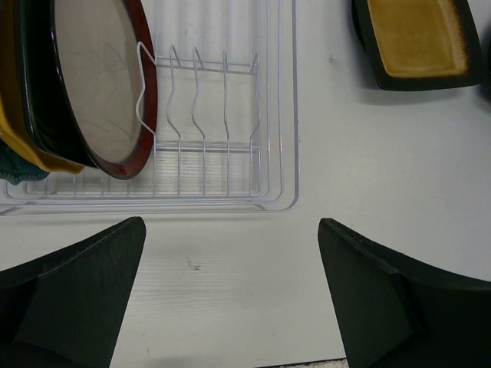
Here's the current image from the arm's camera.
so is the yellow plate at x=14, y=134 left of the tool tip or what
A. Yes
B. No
A
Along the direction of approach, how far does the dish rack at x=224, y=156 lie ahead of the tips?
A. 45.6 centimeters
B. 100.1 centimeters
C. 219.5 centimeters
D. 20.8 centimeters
D
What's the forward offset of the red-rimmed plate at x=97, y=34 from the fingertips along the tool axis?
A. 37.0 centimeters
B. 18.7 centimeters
B
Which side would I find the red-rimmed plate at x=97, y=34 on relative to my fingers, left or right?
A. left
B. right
A
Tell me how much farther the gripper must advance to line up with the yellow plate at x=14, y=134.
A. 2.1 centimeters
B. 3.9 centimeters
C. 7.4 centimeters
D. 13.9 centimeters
C
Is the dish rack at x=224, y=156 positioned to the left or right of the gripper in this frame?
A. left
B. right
A
